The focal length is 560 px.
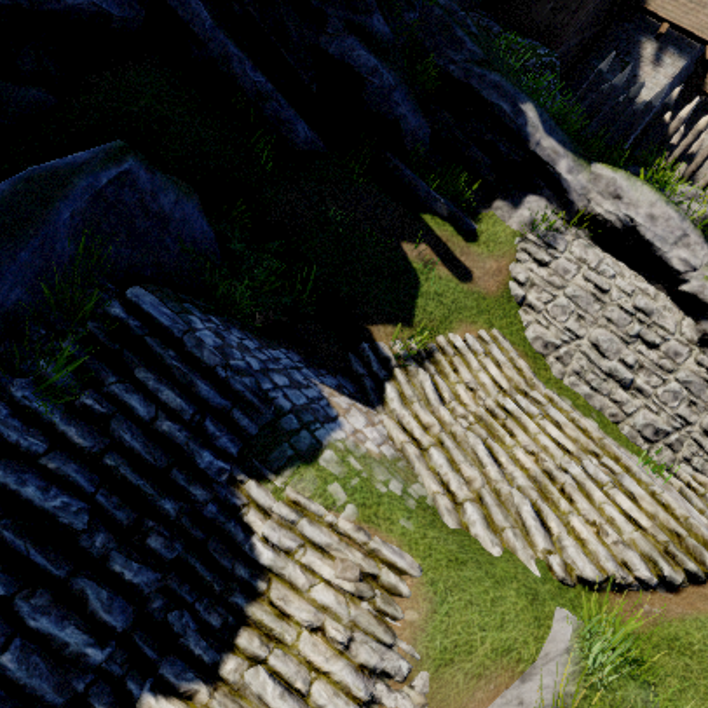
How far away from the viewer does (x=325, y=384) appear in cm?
843

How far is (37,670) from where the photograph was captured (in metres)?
4.39

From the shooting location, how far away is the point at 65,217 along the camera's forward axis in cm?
596

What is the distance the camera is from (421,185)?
39.3ft

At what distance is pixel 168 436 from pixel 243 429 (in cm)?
90

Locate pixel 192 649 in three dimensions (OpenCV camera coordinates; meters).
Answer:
(-1.43, 2.59, 4.98)

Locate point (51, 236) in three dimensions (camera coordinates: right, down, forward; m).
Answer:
(-3.30, -1.29, 5.88)

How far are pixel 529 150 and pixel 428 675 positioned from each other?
398 inches

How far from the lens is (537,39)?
1734 cm

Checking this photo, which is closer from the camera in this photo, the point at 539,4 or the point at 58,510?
the point at 58,510

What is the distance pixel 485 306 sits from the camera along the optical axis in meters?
11.8

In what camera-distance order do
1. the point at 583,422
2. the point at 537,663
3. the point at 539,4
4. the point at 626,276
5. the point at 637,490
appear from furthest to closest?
the point at 539,4, the point at 626,276, the point at 583,422, the point at 637,490, the point at 537,663

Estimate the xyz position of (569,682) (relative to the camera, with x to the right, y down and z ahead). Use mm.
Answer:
(1982, 3031, 5411)

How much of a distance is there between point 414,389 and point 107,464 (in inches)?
215

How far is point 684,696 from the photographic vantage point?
19.2 ft

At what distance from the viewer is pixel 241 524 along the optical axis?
6028mm

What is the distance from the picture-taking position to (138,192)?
268 inches

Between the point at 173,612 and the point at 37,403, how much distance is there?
229 centimetres

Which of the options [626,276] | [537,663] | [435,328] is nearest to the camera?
[537,663]

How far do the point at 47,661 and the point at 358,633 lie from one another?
2745 mm

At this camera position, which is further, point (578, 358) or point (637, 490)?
point (578, 358)

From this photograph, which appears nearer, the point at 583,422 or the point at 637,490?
the point at 637,490

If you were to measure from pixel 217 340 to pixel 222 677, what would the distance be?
12.1 feet
